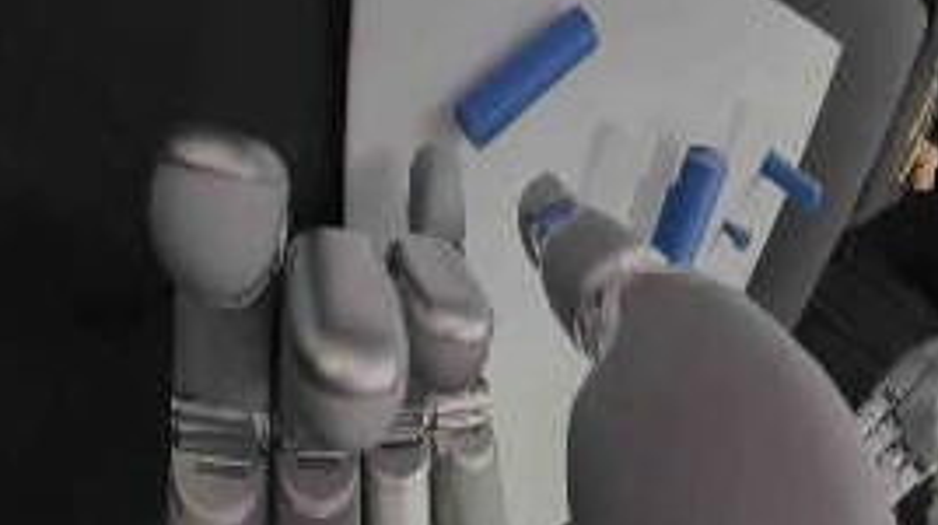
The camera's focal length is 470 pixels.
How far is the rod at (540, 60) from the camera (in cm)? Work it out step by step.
True size ≈ 5.4 cm
Edges: (462, 130), (590, 16)
Apparent size = √((590 − 462)² + (130 − 16)²) = 171 px
Distance = focal length × true size ÷ apparent size = 470 × 5.4 ÷ 171 = 14.8 cm
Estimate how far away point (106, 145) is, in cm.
9.3
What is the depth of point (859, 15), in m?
0.311
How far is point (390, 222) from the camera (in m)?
0.153
